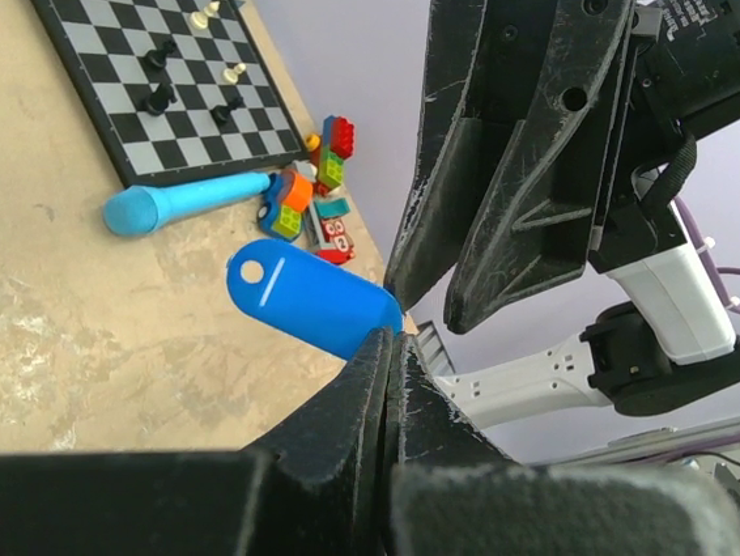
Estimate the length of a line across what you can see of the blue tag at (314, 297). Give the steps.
Real size ≈ 2.1 cm
Edge pixels: (296, 336), (331, 263)
Size in pixels = sqrt((331 - 296)^2 + (336 - 263)^2) = 81 px
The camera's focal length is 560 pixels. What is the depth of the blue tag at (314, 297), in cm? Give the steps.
Distance = focal length * real size / size in pixels = 560 * 2.1 / 81 = 14.5 cm
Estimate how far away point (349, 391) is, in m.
0.097
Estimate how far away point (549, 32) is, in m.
0.192
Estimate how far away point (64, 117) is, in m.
0.568
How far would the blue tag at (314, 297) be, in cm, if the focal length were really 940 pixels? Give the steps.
Distance = focal length * real size / size in pixels = 940 * 2.1 / 81 = 24.4 cm
